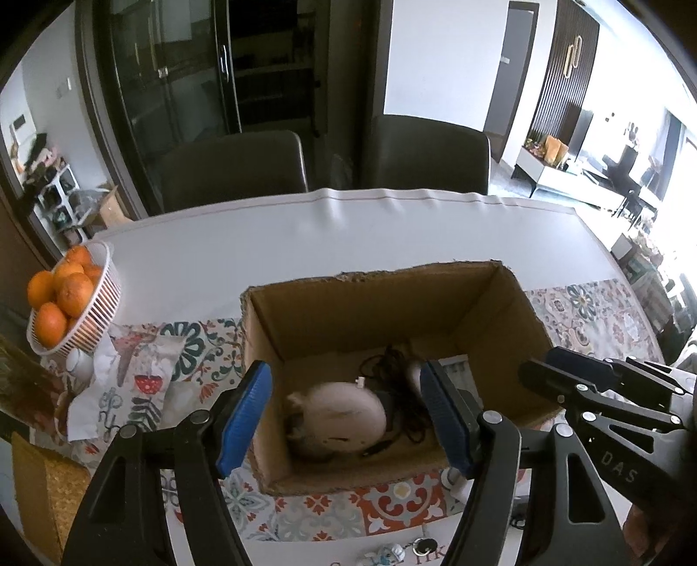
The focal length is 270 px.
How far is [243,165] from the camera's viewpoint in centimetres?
50.9

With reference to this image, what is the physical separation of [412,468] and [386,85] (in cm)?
136.3

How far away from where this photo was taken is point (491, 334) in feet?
0.833

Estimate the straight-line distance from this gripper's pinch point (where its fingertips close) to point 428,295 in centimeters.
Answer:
13.9

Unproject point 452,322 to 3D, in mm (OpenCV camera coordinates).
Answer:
(128, 32, 303)

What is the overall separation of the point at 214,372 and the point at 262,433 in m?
0.190

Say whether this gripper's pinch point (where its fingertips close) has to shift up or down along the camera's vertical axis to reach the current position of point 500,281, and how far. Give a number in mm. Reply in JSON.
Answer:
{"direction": "up", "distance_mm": 49}

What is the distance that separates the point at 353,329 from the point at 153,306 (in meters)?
0.334

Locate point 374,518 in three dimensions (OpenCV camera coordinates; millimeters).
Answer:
(31, 238, 212)

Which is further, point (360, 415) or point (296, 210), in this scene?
point (296, 210)

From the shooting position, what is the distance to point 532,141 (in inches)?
70.92

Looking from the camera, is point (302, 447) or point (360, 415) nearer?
point (360, 415)

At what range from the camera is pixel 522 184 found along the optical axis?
84.52 inches

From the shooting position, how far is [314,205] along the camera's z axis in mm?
503

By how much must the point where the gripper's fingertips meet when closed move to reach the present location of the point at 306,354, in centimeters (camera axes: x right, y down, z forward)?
(-4.5, 3.3, 17.3)

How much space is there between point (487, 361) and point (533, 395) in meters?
0.081

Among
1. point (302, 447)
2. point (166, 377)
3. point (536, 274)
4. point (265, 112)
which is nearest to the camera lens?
point (302, 447)

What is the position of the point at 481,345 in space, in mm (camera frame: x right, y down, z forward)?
(155, 57, 274)

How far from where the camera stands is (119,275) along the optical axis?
1.278ft

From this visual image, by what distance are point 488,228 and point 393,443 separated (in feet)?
1.495

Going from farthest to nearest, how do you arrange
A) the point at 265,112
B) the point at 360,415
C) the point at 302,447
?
the point at 265,112 → the point at 302,447 → the point at 360,415

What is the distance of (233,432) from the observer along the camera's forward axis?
0.072m

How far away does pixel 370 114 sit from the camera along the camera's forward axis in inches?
43.52

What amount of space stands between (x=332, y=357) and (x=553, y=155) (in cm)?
271.3

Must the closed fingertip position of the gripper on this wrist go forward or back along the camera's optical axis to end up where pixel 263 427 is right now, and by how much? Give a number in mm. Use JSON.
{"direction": "forward", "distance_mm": 33}

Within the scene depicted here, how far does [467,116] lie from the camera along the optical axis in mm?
1097
